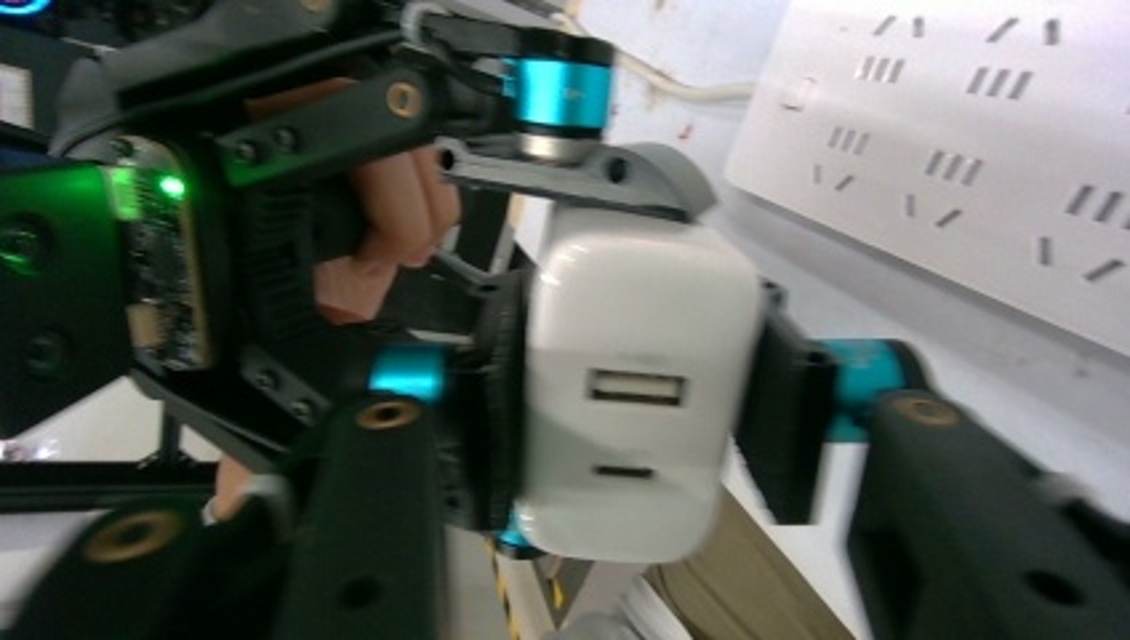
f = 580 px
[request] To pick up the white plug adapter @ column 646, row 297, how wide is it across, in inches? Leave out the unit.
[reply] 0.9
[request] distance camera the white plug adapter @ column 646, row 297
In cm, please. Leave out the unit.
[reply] 5.9
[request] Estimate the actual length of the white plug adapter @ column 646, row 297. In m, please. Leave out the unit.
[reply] 0.040
